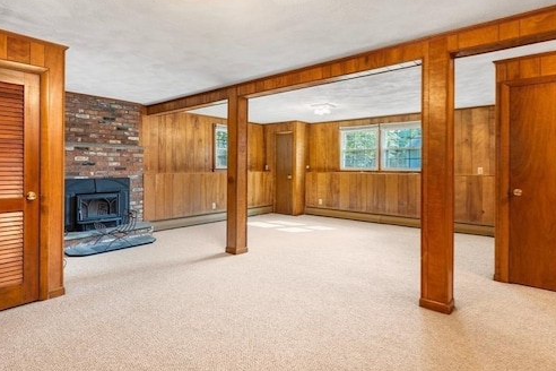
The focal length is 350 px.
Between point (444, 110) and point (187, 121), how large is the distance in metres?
5.46

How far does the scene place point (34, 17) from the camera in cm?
252

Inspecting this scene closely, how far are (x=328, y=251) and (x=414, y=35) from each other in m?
3.10

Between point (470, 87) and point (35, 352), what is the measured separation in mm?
5776

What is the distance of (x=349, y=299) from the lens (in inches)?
129

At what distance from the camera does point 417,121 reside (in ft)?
23.6

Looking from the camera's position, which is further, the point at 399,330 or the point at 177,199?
the point at 177,199

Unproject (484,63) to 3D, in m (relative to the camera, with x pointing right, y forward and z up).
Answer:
(2.30, 3.93, 1.36)

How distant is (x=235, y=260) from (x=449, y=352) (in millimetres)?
2685

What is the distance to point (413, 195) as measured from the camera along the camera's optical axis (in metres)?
7.24

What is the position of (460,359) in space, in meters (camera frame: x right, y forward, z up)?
(1.16, 2.31, -1.10)

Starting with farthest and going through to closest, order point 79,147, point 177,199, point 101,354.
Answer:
point 177,199 > point 79,147 > point 101,354

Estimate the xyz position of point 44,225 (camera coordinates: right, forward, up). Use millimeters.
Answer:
(-2125, 3047, -363)

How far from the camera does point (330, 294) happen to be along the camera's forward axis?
339 cm

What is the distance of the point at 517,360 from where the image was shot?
232cm

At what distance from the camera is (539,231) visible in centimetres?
365

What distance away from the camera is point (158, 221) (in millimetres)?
6545

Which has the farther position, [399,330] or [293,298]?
[293,298]

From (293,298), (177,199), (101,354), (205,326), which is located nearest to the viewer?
(101,354)

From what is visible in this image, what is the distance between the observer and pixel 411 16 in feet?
8.60

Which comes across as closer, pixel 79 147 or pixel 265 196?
pixel 79 147

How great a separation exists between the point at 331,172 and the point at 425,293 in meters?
5.54

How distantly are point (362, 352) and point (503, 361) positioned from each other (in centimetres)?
87
